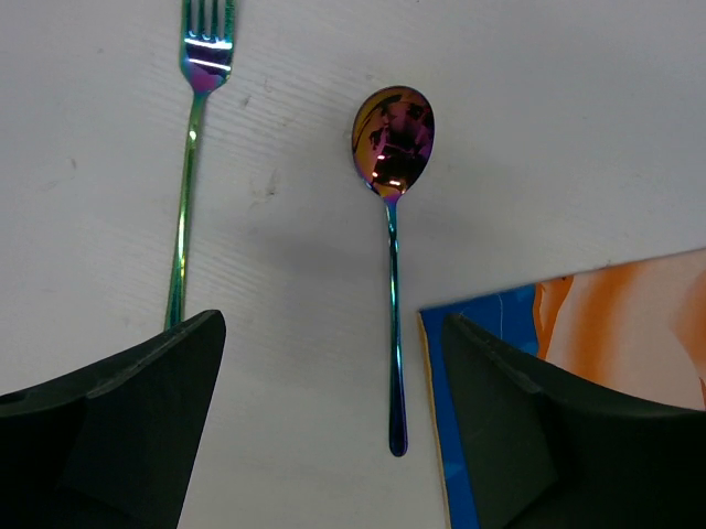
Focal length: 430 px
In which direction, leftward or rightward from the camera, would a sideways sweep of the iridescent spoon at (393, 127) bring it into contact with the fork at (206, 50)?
Leftward.
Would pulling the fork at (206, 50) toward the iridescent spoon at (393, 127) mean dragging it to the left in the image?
No.
